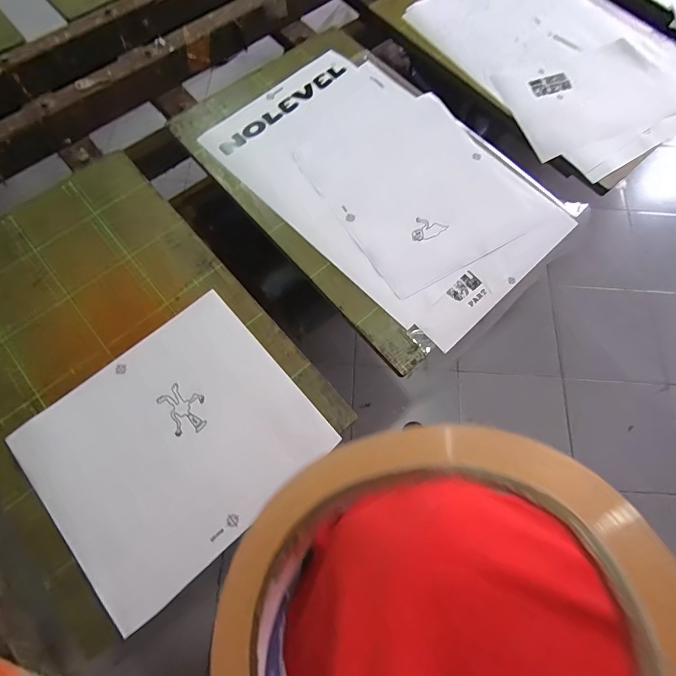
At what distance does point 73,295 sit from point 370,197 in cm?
46.8

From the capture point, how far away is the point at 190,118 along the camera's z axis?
67.1 cm

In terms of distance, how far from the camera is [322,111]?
0.671 metres

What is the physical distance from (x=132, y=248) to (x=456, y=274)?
488 mm

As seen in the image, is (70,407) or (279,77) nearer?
(70,407)

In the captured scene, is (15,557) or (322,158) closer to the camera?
(322,158)

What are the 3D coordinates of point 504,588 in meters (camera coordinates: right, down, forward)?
(0.112, 0.169, 0.261)

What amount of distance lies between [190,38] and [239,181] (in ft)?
0.946

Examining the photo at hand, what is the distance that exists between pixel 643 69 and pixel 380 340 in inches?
28.97

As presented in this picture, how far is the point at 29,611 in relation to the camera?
1.176 m

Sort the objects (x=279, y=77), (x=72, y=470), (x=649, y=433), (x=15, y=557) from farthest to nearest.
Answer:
1. (x=649, y=433)
2. (x=15, y=557)
3. (x=279, y=77)
4. (x=72, y=470)

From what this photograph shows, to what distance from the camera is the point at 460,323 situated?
0.558 metres

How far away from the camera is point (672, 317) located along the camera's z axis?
1.782 m

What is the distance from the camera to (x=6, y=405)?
1.632 feet

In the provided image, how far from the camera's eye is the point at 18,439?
1.542 feet

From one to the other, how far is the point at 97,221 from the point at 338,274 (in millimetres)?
379

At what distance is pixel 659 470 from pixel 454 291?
1.339 metres

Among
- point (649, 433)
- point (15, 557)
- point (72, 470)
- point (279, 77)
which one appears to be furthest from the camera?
point (649, 433)

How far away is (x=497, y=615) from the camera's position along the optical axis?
9.67 inches

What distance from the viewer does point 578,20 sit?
2.531ft

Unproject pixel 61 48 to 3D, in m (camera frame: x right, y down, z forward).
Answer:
(-0.478, -0.501, 0.668)

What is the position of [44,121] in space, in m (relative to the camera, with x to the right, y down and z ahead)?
(-0.468, -0.345, 0.615)
